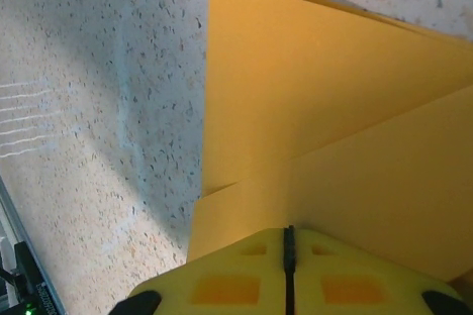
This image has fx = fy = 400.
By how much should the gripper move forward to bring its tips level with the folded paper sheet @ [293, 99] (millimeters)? 7 millimeters.
